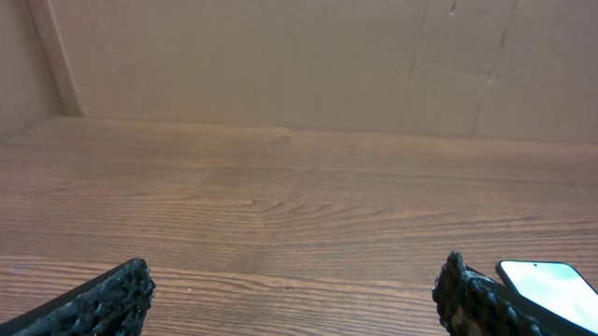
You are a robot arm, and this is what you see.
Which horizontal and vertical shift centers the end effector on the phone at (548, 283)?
The offset is 243 millimetres right and 157 millimetres down.
